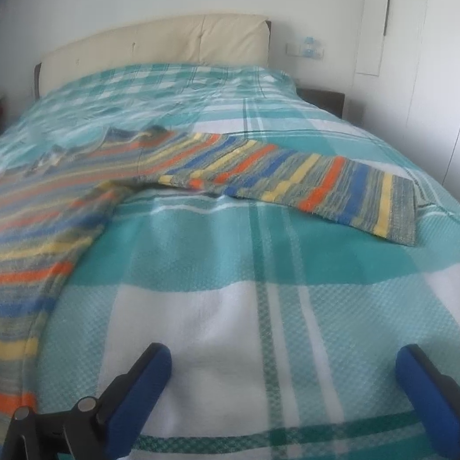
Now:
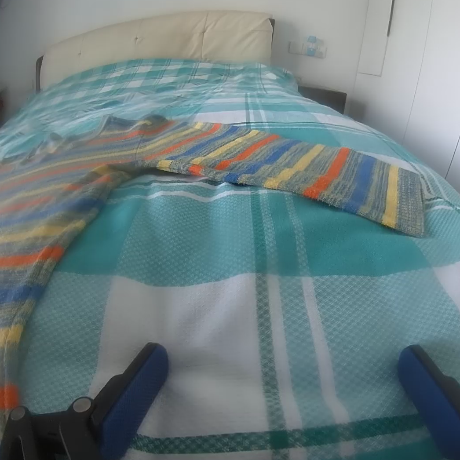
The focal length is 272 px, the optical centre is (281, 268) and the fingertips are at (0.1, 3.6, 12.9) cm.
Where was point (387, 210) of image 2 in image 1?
[379, 221]
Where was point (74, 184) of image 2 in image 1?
[79, 200]
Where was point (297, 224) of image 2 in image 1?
[293, 236]
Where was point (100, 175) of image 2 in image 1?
[104, 191]
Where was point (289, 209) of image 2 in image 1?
[285, 222]
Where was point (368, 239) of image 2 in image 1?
[360, 249]
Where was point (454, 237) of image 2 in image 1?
[445, 244]
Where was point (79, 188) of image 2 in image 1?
[84, 205]
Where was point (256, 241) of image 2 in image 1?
[255, 253]
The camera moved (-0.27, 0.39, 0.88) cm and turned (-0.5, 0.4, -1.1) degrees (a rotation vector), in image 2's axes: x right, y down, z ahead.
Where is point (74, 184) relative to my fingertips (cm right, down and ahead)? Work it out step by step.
Same point in image 1: (79, 200)
Lens distortion: too large to triangulate
Estimated depth ≈ 17.0 cm
Right of the camera ≈ -17.4 cm
Down from the camera ≈ -7.0 cm
Offset = (right, down, depth) - fingertips = (-17.4, -7.0, 17.0) - (0.1, 3.6, 12.9) = (-17.5, -10.6, 4.1) cm
Is that point where the fingertips would close? no
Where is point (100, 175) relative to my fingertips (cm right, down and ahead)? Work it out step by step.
Same point in image 1: (104, 191)
Lens distortion: large, but it has little effect on this depth
Without the rotation = (104, 191) rotated by (0.5, -0.4, 1.1) degrees = (102, 185)
Disparity in y = 185 - 175 = 10 px
Pixels from centre = 185 - 268 = -83 px
Depth = (focal length * move down - pixels from centre * move ahead) / disparity = (272 * 0.39 - (-83) * 0.88) / 10 = (106.08 - (-73.04)) / 10 = 179.12 / 10 = 17.9 cm
Right of the camera ≈ -15.1 cm
Down from the camera ≈ -7.7 cm
Offset = (right, down, depth) - fingertips = (-15.1, -7.7, 17.9) - (0.1, 3.6, 12.9) = (-15.2, -11.3, 5.0) cm
Is that point where the fingertips would close? no
